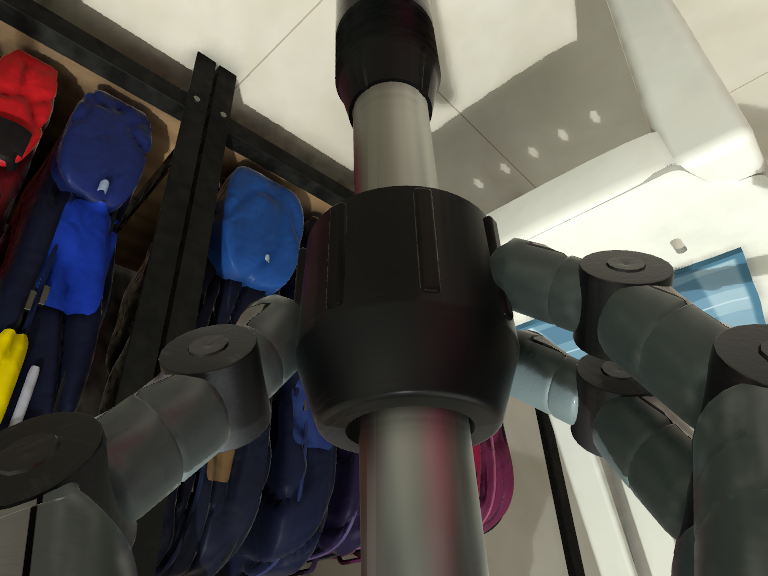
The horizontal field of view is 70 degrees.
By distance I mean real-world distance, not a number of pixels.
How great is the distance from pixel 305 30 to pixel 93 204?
38.8 centimetres

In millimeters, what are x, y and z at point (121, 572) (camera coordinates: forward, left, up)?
(66, 32, -34)

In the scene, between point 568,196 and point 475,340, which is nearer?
point 475,340

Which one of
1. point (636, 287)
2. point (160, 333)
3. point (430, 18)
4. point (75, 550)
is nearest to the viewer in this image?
point (75, 550)

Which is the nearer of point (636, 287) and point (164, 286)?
point (636, 287)

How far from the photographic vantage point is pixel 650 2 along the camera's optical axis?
0.502m

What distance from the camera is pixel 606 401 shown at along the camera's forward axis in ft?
0.345

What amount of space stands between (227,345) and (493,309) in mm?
52

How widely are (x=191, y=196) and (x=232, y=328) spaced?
2.078 feet

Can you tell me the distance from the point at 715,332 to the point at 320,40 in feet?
2.721

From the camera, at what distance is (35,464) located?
76 millimetres

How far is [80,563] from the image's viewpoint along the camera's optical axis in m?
0.063

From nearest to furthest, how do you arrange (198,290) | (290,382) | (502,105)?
(198,290) → (290,382) → (502,105)

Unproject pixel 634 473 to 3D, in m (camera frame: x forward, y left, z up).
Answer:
(0.094, -0.043, -0.032)

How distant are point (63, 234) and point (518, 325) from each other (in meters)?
0.519

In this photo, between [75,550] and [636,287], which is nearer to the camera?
[75,550]

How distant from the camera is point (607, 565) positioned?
2.410 ft

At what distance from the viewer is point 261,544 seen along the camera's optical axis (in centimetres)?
69.1

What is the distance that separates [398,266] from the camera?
0.352 feet

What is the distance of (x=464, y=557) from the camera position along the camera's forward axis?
0.092 m

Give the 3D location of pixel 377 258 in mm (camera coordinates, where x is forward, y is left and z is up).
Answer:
(109, 1, 6)

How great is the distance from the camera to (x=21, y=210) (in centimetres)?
65.8

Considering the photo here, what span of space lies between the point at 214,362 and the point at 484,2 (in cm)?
80.5
